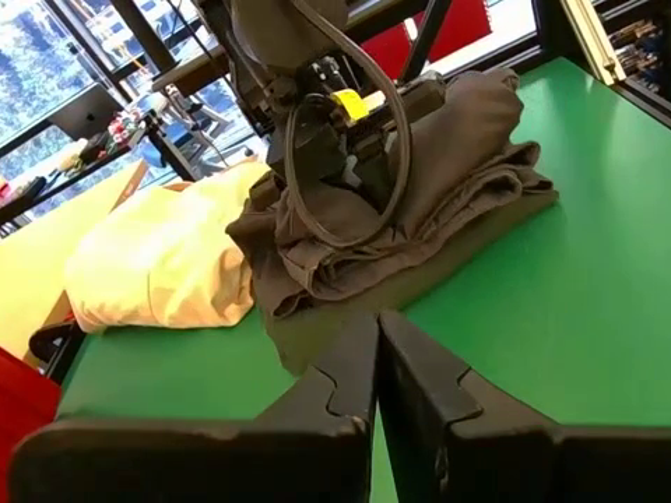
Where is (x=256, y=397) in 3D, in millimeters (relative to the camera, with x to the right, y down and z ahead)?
(-70, 129, 396)

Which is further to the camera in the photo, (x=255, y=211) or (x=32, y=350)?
(x=32, y=350)

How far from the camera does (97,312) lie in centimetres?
55.1

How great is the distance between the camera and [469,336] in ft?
1.129

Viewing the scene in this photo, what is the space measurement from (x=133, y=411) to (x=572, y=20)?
0.624 meters

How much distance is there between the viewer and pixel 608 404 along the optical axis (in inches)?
10.51

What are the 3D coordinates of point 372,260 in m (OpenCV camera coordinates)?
(0.030, 0.007, 0.369)

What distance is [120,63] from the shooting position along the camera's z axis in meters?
3.035

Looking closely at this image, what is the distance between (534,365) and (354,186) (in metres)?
0.186

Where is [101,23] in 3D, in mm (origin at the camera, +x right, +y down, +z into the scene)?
(-1537, -1500, 2909)

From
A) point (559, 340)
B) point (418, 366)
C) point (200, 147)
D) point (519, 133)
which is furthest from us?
point (200, 147)

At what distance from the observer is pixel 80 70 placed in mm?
3095

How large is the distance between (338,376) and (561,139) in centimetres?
46.9

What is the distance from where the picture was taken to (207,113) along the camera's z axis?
2.836 m

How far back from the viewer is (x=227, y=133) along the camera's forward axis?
296.4 cm

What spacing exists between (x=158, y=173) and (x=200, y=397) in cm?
203.9

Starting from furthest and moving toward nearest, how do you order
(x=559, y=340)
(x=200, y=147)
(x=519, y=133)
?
(x=200, y=147) → (x=519, y=133) → (x=559, y=340)

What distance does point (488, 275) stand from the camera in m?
0.377

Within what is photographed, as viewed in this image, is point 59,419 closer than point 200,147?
Yes

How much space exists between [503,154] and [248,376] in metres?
0.297

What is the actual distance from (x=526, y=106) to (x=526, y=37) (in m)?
0.132

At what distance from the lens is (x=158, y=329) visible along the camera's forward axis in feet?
1.806

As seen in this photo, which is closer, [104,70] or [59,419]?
[59,419]
